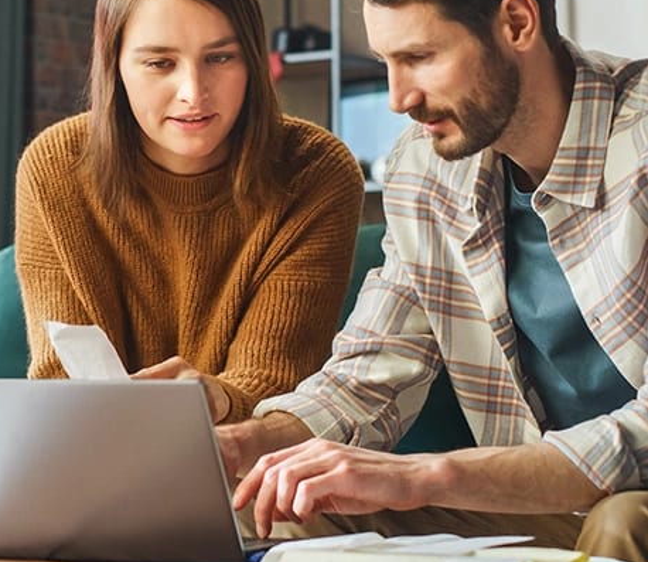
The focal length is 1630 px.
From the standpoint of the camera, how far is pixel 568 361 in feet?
6.23

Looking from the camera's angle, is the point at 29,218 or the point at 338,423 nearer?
the point at 338,423

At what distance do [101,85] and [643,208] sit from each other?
0.90m

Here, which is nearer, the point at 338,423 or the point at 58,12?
the point at 338,423

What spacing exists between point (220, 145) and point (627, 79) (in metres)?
0.70

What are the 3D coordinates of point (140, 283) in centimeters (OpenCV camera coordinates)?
(-26, 0, 235)

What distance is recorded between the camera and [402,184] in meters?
2.05

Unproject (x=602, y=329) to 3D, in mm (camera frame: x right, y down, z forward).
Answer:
(310, 54, 1813)

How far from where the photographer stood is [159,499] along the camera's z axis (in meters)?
1.37

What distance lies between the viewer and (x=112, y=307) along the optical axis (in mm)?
2332

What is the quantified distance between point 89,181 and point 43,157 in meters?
0.08

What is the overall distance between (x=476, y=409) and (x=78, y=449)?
756 millimetres

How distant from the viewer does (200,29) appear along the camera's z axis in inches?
88.2

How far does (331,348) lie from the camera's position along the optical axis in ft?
7.57

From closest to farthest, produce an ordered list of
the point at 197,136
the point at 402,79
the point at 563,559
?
the point at 563,559 → the point at 402,79 → the point at 197,136

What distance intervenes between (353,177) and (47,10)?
302 centimetres

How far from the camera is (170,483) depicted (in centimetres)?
136

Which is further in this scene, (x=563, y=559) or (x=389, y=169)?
(x=389, y=169)

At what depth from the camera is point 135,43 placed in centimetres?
228

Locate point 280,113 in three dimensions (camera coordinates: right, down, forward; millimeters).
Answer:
(-64, -246, 2396)

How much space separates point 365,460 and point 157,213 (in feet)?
3.28

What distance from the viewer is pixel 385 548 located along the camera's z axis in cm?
130

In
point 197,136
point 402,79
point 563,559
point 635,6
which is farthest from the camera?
point 635,6
